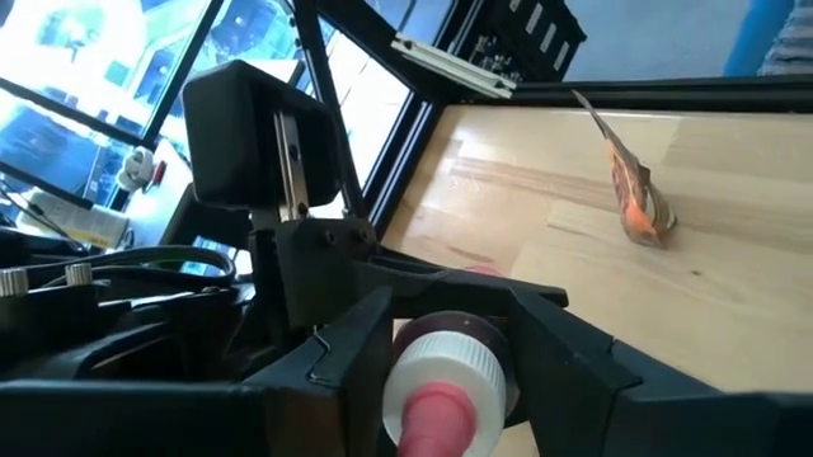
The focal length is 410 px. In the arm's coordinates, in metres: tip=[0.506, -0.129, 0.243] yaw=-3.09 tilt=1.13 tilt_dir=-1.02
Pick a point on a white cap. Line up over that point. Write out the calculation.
White cap: at (409, 368)
Going straight down, the gripper lands at: (458, 308)
Gap right in the image ≈ 0.004 m
Gap up in the image ≈ -0.021 m
Image right, in the arm's axes = (cos(yaw), sin(yaw)) = (cos(-3.09), sin(-3.09)) = (-0.999, -0.052)
Image up, in the arm's axes = (-sin(yaw), cos(yaw)) = (0.052, -0.999)
Move = gap right * image right + gap up * image up = 0.004 * (-0.999, -0.052) + (-0.021) * (0.052, -0.999) = (-0.005, 0.021) m
Goal = tip + move = (0.506, -0.129) + (-0.005, 0.021) = (0.501, -0.108) m
Distance to move = sqrt((-0.005)^2 + 0.021^2) = 0.022 m
Lined up before moving (within 0.02 m)? 0.022 >= 0.02, so no
